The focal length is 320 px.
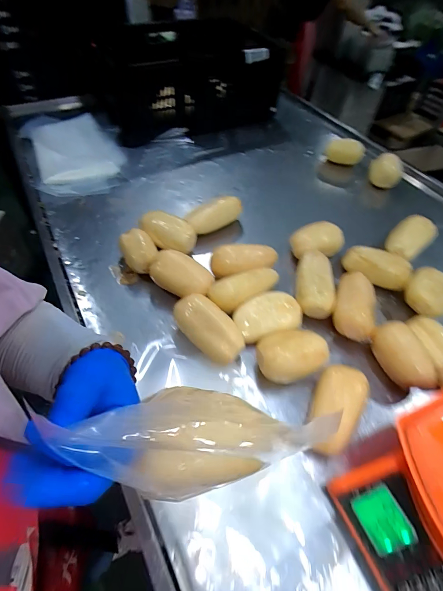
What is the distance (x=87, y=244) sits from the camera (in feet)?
2.514

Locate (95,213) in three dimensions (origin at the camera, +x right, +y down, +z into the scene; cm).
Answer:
(-33.7, -22.0, 85.6)

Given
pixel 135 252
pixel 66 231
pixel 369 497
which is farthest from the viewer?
pixel 66 231

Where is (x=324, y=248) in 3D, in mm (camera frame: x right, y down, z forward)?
(241, -108, 747)

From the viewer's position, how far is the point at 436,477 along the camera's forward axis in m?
0.388

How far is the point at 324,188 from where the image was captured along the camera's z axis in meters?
0.973

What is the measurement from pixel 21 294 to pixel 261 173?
0.837 m

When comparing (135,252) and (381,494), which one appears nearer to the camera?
(381,494)

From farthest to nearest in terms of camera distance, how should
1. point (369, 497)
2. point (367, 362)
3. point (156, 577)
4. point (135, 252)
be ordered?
point (135, 252), point (367, 362), point (369, 497), point (156, 577)

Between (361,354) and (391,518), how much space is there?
0.903 ft

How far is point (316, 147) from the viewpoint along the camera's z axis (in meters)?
1.099

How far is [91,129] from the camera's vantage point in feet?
3.458

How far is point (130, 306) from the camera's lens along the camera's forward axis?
0.666 meters

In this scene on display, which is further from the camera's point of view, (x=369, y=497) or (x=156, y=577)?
(x=369, y=497)

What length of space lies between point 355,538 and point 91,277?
2.097 ft

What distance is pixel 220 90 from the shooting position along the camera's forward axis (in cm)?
111.8

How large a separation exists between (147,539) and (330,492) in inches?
9.88

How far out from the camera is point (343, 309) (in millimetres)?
610

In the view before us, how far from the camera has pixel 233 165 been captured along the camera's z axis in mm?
1015

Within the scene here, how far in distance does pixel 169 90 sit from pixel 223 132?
0.215 meters

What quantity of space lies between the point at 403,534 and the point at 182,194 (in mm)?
853

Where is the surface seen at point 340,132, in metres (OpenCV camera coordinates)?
(0.449, -0.615, 1.211)

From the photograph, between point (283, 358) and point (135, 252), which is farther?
point (135, 252)
